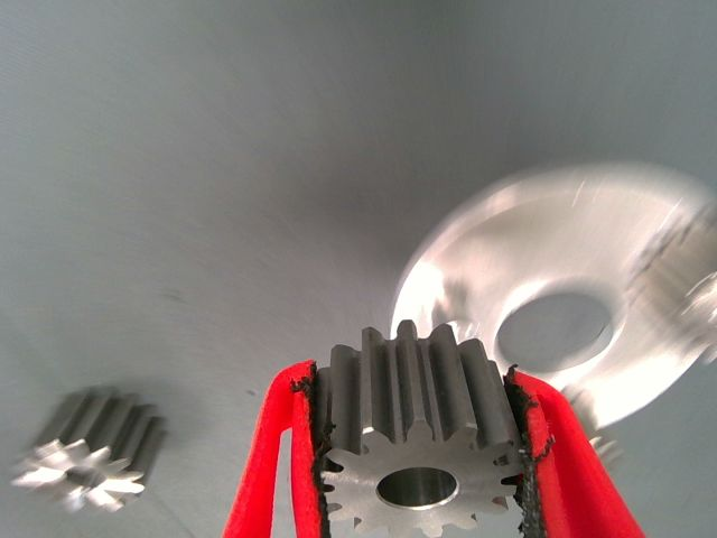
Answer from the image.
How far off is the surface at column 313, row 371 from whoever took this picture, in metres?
0.088

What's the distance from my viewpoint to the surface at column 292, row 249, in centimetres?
16.2

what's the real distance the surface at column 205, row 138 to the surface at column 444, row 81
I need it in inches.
3.0

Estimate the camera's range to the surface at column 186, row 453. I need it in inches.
8.8

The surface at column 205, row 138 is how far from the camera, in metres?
0.139

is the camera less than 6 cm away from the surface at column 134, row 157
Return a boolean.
false

